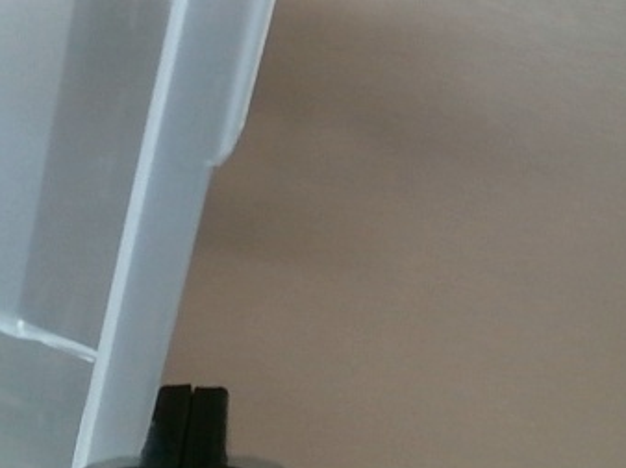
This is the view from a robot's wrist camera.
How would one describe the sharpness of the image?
Somewhat soft and slightly blurry.

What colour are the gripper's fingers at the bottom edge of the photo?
The gripper's fingers are black.

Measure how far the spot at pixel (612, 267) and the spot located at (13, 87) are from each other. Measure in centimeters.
24.4 cm

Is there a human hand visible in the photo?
No, there is no human hand visible in the photo.

